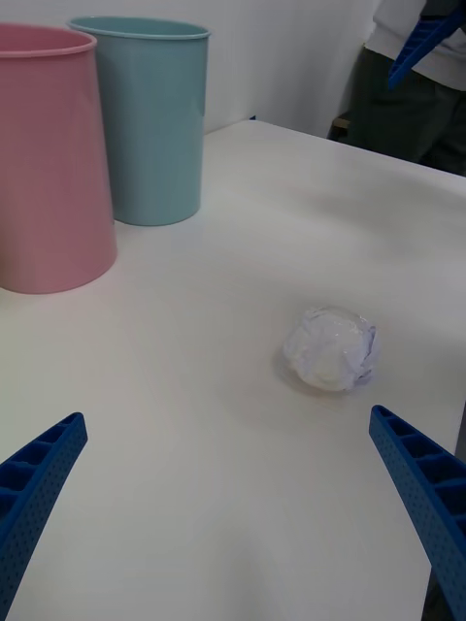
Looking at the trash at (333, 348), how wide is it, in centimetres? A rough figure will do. 7 centimetres
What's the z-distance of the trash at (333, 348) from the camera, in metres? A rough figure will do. 0.31 metres
